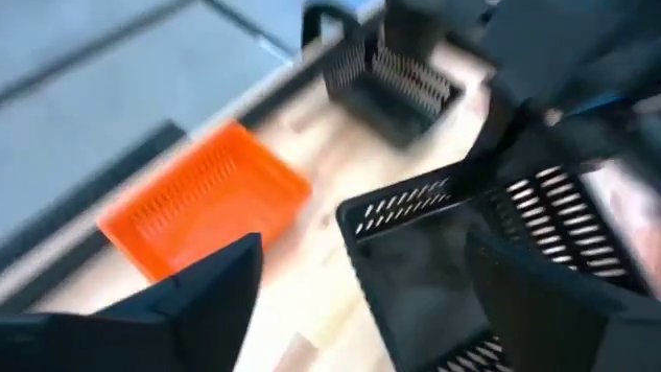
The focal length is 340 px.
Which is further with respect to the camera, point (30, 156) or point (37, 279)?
point (30, 156)

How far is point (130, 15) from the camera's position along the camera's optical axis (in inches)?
67.82

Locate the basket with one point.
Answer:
(445,259)

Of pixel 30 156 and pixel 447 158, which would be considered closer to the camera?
pixel 447 158

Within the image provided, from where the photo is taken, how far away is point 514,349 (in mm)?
82

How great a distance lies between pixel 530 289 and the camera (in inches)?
2.97

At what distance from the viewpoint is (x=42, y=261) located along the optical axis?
0.31 meters

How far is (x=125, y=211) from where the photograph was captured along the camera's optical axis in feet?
0.95

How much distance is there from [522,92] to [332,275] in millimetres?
246

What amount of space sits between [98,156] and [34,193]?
0.772 feet

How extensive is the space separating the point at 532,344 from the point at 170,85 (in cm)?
169.6

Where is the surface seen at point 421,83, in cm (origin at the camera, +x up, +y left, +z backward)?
(13.8, -12.2, -45.3)

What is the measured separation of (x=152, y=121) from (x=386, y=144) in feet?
4.19

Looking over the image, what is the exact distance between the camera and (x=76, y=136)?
52.54 inches

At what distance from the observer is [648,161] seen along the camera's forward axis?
5.70 inches

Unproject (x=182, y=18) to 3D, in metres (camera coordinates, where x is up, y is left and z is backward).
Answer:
(0.867, 0.767, -1.749)

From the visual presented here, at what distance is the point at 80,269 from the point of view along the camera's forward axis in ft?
1.06

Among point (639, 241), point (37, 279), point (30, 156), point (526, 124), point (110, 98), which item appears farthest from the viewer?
point (110, 98)
